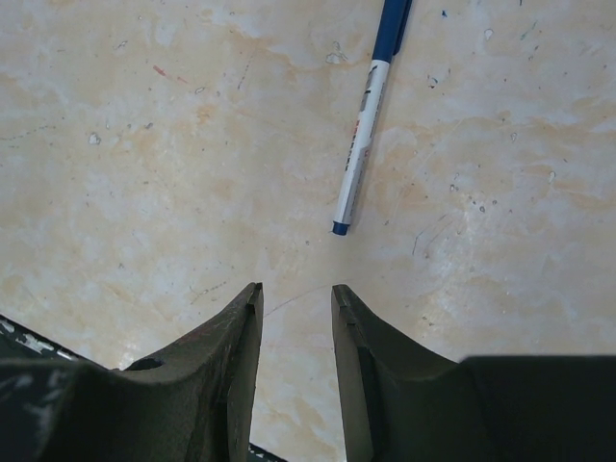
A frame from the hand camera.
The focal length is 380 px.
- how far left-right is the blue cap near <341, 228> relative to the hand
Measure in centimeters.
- Roughly 2.4 cm right for the blue cap near <341, 228>.
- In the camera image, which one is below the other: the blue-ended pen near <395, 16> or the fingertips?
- The fingertips appear below the blue-ended pen near <395, 16> in the camera image.
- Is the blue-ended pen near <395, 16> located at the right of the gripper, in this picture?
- Yes.
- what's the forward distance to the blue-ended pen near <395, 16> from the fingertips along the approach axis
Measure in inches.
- Roughly 5.3 in.
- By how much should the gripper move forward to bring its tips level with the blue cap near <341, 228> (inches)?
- 2.6 in more.
